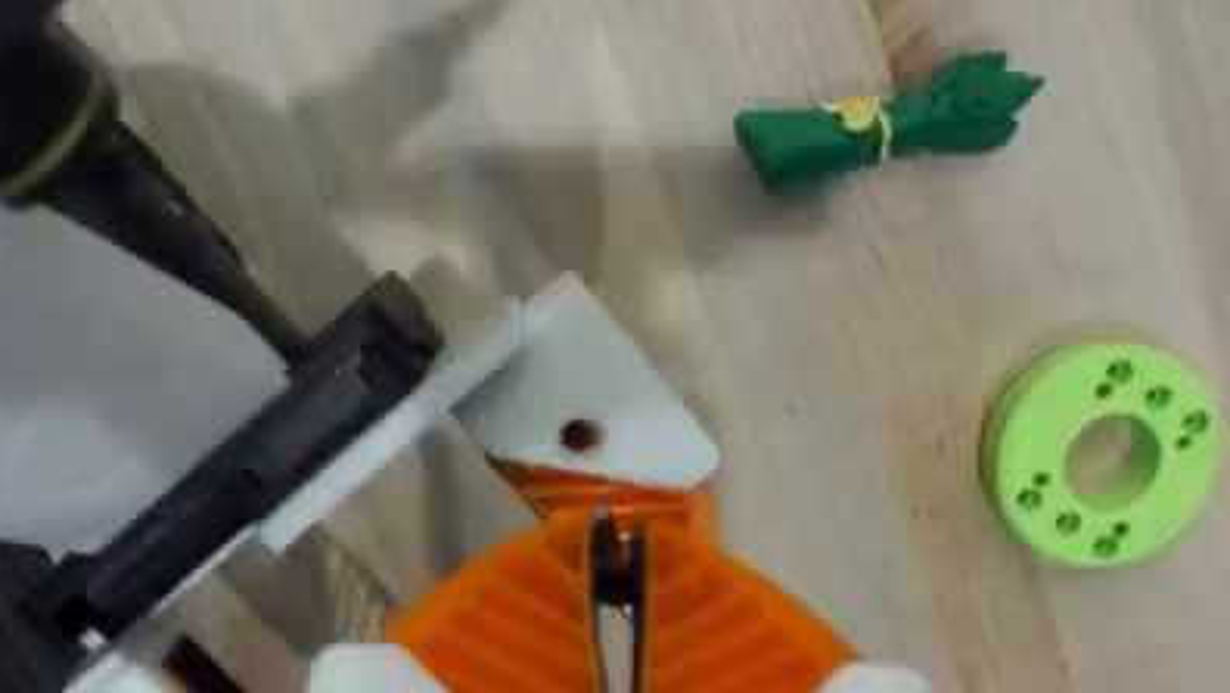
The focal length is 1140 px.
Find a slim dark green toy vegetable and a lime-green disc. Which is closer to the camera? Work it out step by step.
Slim dark green toy vegetable: pixel (945, 116), depth ~ 39.1 cm
Lime-green disc: pixel (1097, 511), depth ~ 43.6 cm
Depths: 39.1 < 43.6
Closer to the camera: slim dark green toy vegetable
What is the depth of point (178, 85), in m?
0.39
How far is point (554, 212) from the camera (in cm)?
41.3
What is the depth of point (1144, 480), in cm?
43.9
